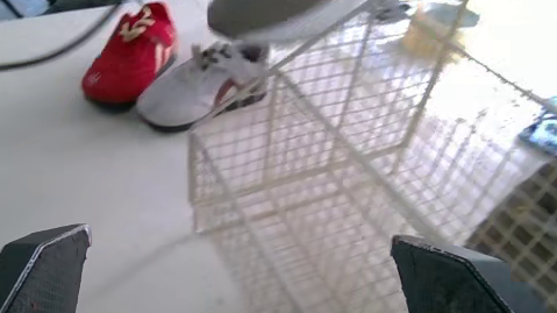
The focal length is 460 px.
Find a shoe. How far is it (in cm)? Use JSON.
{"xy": [185, 94], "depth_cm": 47.1}
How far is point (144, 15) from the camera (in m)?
0.529
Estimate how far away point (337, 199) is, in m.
0.431
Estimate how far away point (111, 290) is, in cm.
35.9
